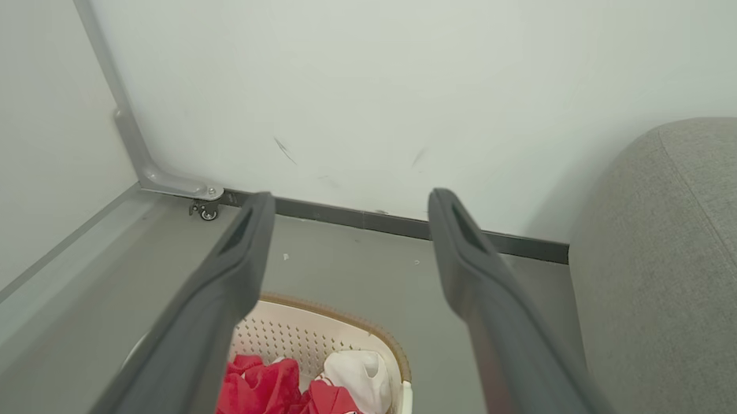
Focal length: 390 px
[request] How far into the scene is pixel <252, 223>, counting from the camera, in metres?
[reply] 0.093 metres
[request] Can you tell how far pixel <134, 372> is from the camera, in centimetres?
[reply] 5.9 centimetres
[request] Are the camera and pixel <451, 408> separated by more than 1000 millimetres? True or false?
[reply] false
